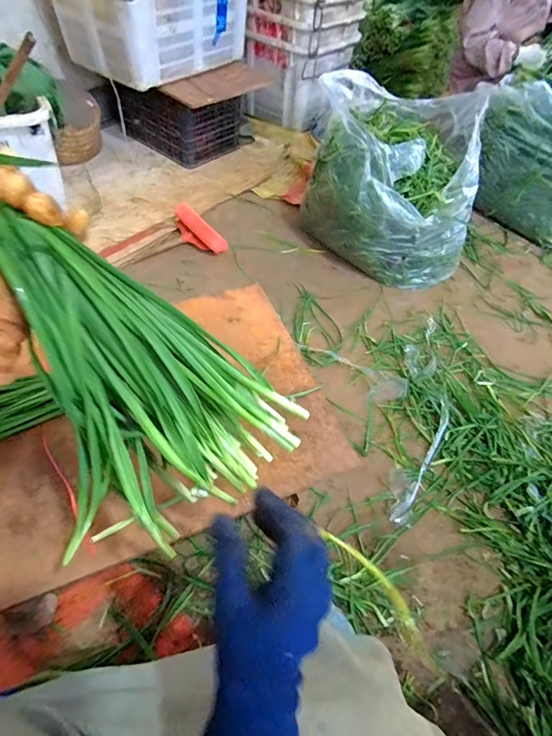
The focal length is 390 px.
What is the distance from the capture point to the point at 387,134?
1.128m

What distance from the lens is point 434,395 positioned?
3.406ft

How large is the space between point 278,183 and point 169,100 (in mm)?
490

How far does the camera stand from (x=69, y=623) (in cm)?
68.4

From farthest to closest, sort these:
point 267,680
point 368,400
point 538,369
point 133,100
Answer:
point 133,100
point 538,369
point 368,400
point 267,680

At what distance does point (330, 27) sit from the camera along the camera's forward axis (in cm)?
156.6

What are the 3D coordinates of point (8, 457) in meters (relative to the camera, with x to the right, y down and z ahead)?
(-0.351, 0.118, 0.517)

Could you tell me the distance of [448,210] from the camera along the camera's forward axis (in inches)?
43.97

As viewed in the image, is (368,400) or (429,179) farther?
(429,179)

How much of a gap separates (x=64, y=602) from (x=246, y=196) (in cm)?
137.1

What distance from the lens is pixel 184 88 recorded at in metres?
1.428

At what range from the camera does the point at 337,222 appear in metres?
1.186

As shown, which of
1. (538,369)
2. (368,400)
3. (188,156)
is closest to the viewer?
(368,400)

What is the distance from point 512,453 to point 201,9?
169.3cm

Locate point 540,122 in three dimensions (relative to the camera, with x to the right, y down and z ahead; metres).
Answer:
(0.863, -0.803, 1.288)

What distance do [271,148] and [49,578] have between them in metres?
1.748

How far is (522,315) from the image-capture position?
4.145ft

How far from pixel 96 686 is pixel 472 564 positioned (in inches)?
29.16

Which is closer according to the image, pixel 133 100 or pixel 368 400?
pixel 368 400

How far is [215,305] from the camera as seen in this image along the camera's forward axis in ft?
2.367

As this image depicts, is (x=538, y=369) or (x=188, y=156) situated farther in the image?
(x=188, y=156)

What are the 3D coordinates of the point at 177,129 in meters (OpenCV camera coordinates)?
(-0.388, -0.934, 1.546)

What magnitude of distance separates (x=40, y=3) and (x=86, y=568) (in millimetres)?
1886
